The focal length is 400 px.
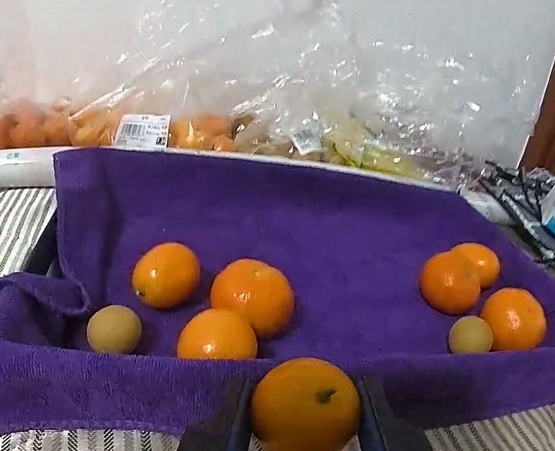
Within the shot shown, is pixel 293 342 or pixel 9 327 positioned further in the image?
pixel 293 342

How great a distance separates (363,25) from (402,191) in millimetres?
250

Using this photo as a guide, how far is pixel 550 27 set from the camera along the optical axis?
51.4cm

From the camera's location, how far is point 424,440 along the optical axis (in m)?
0.078

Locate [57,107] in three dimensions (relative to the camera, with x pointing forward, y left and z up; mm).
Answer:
(372, 233, 132)

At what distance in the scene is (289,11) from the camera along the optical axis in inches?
16.20

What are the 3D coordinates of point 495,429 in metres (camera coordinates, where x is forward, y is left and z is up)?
(0.171, -0.116, -0.105)

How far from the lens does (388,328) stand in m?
0.221

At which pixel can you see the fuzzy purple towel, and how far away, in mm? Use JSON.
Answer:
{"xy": [310, 223], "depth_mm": 309}

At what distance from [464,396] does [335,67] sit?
1.149 feet

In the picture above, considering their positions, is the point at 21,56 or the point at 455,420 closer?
the point at 455,420

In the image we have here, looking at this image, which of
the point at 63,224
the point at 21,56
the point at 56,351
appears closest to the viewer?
the point at 56,351

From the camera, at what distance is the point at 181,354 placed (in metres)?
0.154

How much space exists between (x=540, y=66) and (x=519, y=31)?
88mm

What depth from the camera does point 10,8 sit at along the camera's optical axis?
0.267 m

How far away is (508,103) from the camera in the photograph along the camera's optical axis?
22.11 inches

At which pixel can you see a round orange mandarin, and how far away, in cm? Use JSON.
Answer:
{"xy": [305, 411], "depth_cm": 9.1}

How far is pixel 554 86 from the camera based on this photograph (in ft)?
1.851

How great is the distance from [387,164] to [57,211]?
285 mm
